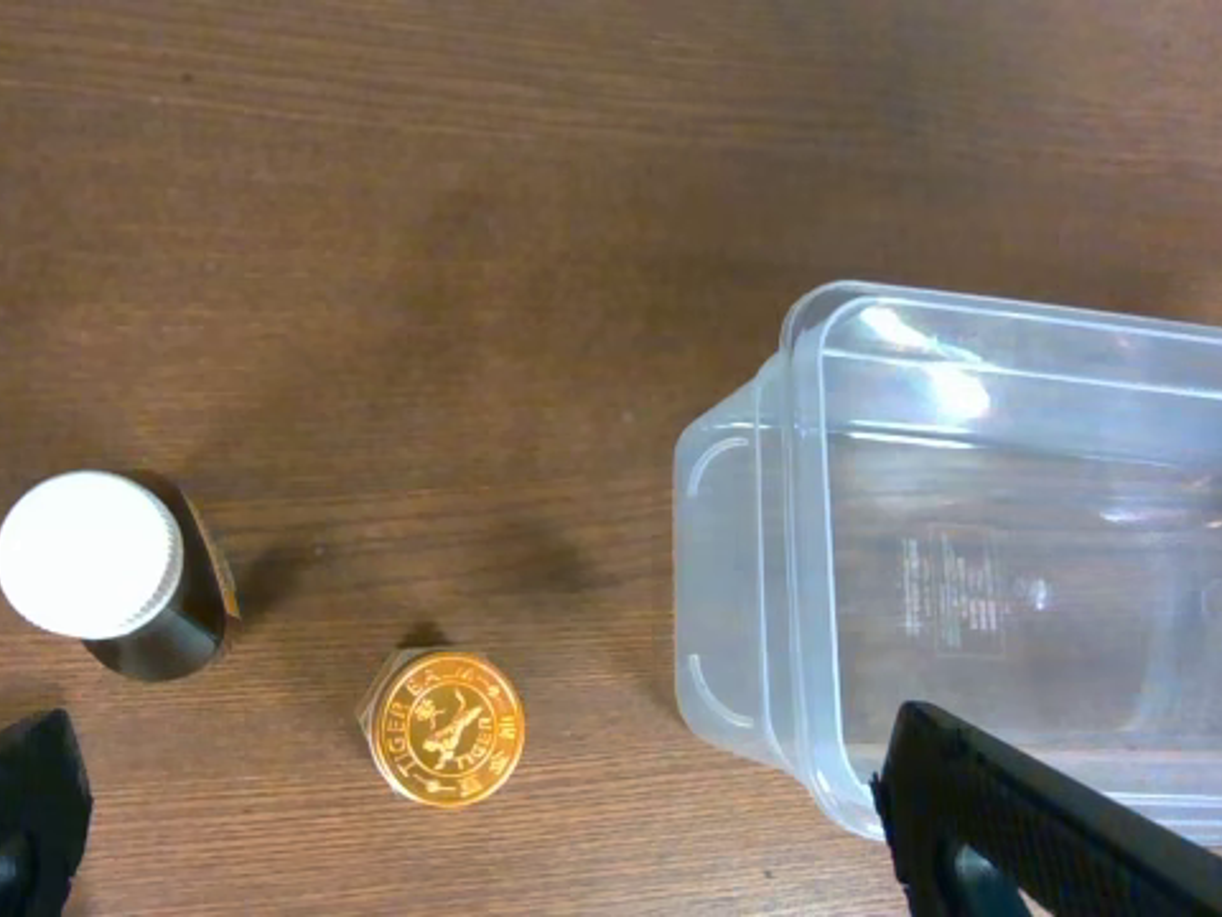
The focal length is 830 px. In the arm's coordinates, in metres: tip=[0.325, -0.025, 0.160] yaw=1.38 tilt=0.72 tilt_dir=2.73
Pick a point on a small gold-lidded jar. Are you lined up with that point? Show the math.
Small gold-lidded jar: pixel (441, 711)
Going straight down, the gripper lands at: (398, 705)
Offset right in the image: about 0.011 m
Offset up in the image: about -0.002 m
Image right, in the arm's axes = (cos(yaw), sin(yaw)) = (cos(1.38), sin(1.38)) = (0.190, 0.982)
Image up, in the arm's axes = (-sin(yaw), cos(yaw)) = (-0.982, 0.190)
Move = offset right * image right + offset up * image up = 0.011 * (0.190, 0.982) + (-0.002) * (-0.982, 0.190) = (0.004, 0.010) m
Target = tip + move = (0.325, -0.025) + (0.004, 0.010) = (0.329, -0.015) m
Length of the move = sqrt(0.004^2 + 0.010^2) = 0.011 m
Lined up (within 0.02 m)? 0.011 < 0.02, so yes
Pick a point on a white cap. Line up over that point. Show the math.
White cap: pixel (90, 543)
Going straight down, the gripper lands at: (398, 705)
Offset right in the image: about -0.061 m
Offset up in the image: about 0.031 m
Image right, in the arm's axes = (cos(yaw), sin(yaw)) = (cos(1.38), sin(1.38)) = (0.190, 0.982)
Image up, in the arm's axes = (-sin(yaw), cos(yaw)) = (-0.982, 0.190)
Move = offset right * image right + offset up * image up = -0.061 * (0.190, 0.982) + 0.031 * (-0.982, 0.190) = (-0.042, -0.054) m
Target = tip + move = (0.325, -0.025) + (-0.042, -0.054) = (0.283, -0.079) m
Length of the move = sqrt((-0.042)^2 + (-0.054)^2) = 0.068 m
Already lined up (within 0.02 m)? 0.068 >= 0.02, so no
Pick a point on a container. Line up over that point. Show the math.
Container: pixel (989, 485)
Going straight down, the gripper lands at: (398, 705)
Offset right in the image: about 0.231 m
Offset up in the image: about 0.079 m
Image right, in the arm's axes = (cos(yaw), sin(yaw)) = (cos(1.38), sin(1.38)) = (0.190, 0.982)
Image up, in the arm's axes = (-sin(yaw), cos(yaw)) = (-0.982, 0.190)
Move = offset right * image right + offset up * image up = 0.231 * (0.190, 0.982) + 0.079 * (-0.982, 0.190) = (-0.034, 0.242) m
Target = tip + move = (0.325, -0.025) + (-0.034, 0.242) = (0.291, 0.217) m
Length of the move = sqrt((-0.034)^2 + 0.242^2) = 0.244 m
Already lined up (within 0.02 m)? 0.244 >= 0.02, so no
